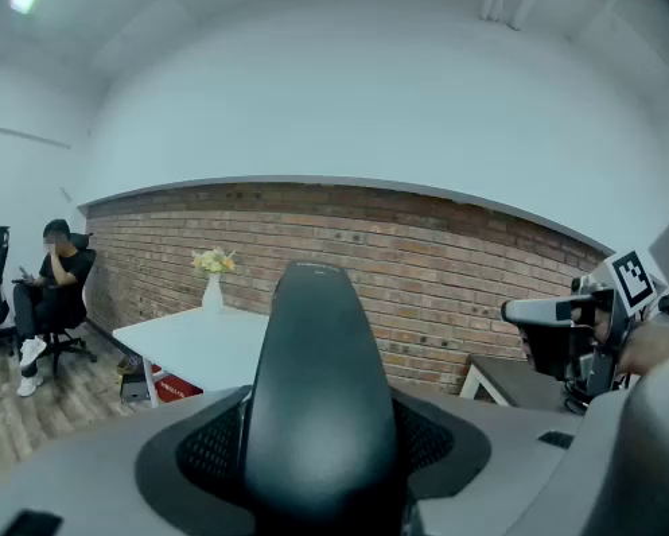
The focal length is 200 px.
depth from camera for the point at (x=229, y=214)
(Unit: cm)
Approx. 99.0 cm.
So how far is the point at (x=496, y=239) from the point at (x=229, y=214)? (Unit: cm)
Approx. 130.8 cm.
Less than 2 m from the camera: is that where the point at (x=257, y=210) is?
Yes.
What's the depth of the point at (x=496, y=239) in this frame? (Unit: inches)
Approx. 32.1 in.
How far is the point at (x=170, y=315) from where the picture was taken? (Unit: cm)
Approx. 71.3 cm.
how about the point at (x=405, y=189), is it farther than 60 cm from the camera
Yes.
